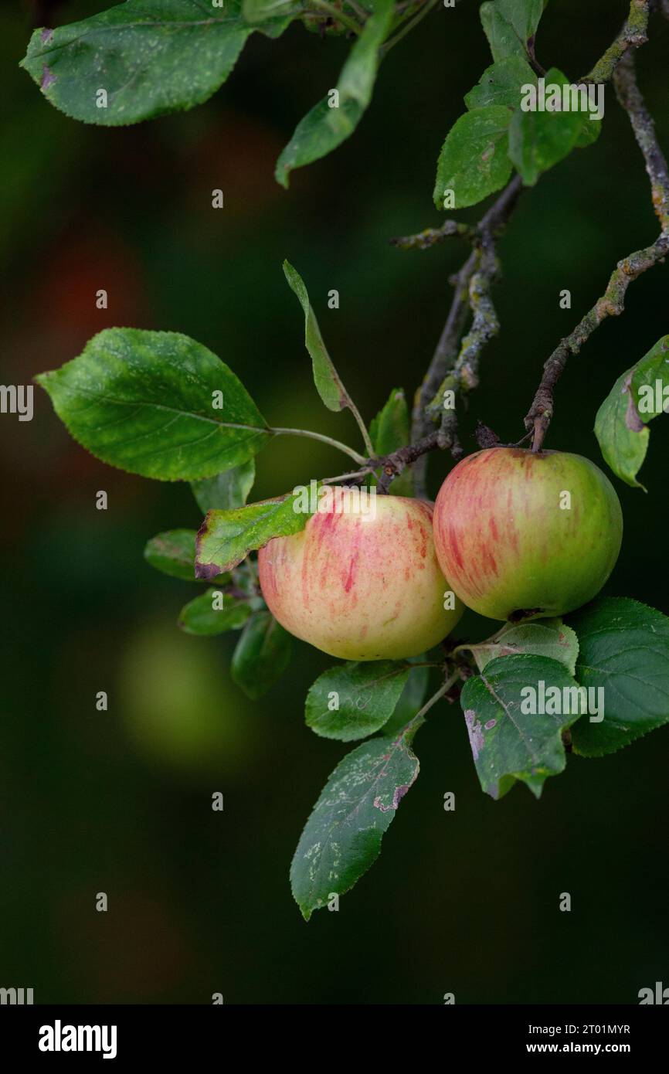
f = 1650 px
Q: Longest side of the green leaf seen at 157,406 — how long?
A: 3.3 inches
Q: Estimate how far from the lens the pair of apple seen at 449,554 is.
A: 22.1 inches
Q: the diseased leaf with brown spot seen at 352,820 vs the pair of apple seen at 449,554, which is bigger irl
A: The pair of apple
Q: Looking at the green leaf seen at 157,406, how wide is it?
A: 2.0 inches
